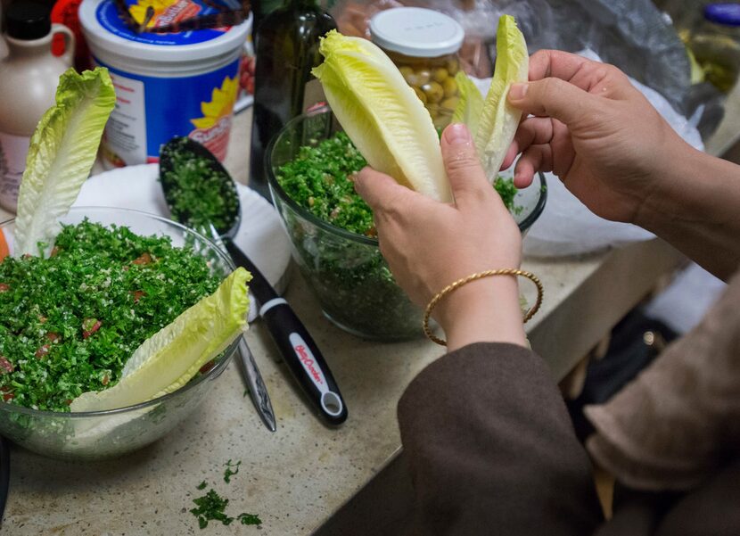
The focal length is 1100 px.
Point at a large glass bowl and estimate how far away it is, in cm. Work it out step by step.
Pixel: (354, 254)
Endpoints: (266, 166), (421, 310)
Size in the image = √((421 - 266)² + (310 - 166)²) = 212 px
Physical size ≈ 15.7 cm
Distance = focal length × physical size / size in the image = 1100 × 15.7 / 212 = 81.5 cm
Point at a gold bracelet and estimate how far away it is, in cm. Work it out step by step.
Pixel: (474, 278)
Endpoints: (424, 312), (538, 278)
Size in the image = √((538 - 424)² + (312 - 278)²) = 119 px
Physical size ≈ 7.1 cm
Distance = focal length × physical size / size in the image = 1100 × 7.1 / 119 = 65.6 cm
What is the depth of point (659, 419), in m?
0.521
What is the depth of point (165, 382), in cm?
66.6
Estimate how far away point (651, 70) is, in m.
1.118
